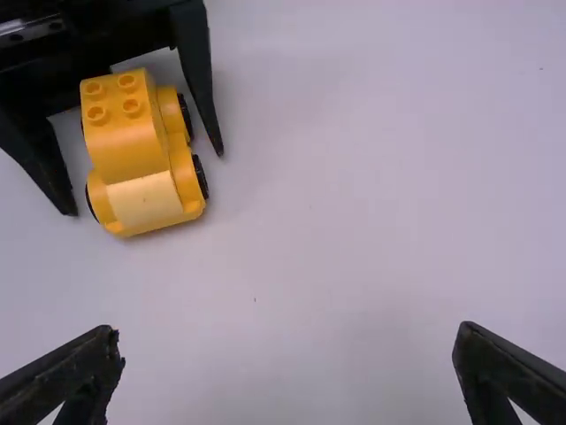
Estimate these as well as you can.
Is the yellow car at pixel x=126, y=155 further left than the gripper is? Yes
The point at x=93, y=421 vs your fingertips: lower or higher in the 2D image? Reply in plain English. In the 2D image, the point at x=93, y=421 appears lower than the fingertips.
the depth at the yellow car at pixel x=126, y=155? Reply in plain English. The yellow car at pixel x=126, y=155 sits about 16.2 cm away.
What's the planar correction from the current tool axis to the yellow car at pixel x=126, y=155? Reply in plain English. In the gripper's own frame, pointing the fingers straight at the yellow car at pixel x=126, y=155 calls for a shift of 7.5 cm to the left and 2.8 cm up.
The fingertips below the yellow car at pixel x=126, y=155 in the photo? Yes.
